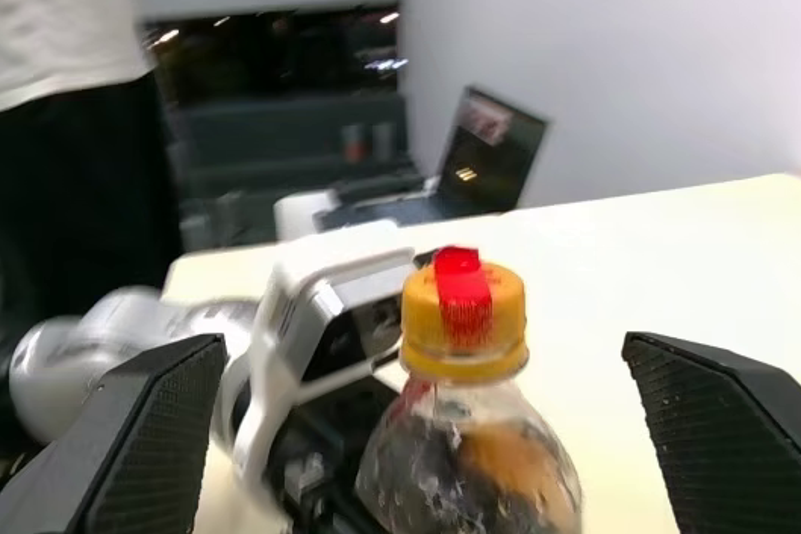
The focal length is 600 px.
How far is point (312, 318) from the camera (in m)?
0.174
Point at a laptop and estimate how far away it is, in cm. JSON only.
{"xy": [509, 147], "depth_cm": 96.8}
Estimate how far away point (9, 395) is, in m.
0.279
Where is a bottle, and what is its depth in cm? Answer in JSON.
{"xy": [468, 477], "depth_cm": 14.1}
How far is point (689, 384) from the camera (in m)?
0.085
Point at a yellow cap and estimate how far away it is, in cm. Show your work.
Location: (488, 351)
Edges: (403, 314), (524, 314)
Apparent span = 524 - 403 = 121 px
Physical span ≈ 2.7 cm
Distance from the camera = focal length · physical span / apparent span = 600 · 2.7 / 121 = 13.4 cm
